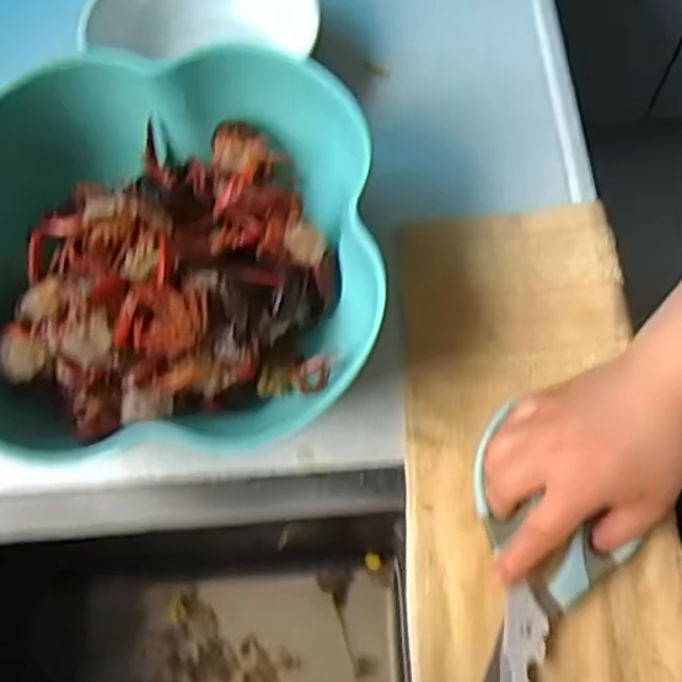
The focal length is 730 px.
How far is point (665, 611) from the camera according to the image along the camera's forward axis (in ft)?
1.288

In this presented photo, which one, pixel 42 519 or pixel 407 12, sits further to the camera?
pixel 407 12

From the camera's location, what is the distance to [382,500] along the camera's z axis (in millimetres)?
448

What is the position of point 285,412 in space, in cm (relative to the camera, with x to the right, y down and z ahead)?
(-3.2, 4.1, 43.4)

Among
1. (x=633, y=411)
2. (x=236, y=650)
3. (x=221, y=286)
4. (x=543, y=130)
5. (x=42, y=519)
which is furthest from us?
(x=236, y=650)

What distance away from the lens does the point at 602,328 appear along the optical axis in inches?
17.58

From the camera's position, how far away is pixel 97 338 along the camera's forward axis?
1.322 feet

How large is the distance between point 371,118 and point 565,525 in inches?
12.61

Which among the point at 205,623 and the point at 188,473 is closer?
the point at 188,473

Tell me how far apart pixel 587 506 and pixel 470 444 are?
89mm

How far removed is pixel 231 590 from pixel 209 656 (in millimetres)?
48

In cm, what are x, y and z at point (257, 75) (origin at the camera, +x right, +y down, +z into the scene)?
(-5.1, -16.3, 43.8)

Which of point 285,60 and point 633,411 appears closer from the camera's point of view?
point 633,411

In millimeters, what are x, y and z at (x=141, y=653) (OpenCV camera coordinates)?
(-145, 228, 574)

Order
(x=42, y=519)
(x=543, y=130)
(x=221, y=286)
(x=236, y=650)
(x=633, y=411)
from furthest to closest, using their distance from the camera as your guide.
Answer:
(x=236, y=650)
(x=543, y=130)
(x=42, y=519)
(x=221, y=286)
(x=633, y=411)

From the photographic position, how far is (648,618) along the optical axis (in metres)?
0.394

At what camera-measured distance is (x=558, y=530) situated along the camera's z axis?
0.368 metres

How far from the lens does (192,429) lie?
0.425 meters

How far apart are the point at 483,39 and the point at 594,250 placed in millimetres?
194

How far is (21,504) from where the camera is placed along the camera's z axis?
45.2 cm

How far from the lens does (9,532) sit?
44.6 centimetres

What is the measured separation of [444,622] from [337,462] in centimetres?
10.5

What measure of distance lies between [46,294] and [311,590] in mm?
332
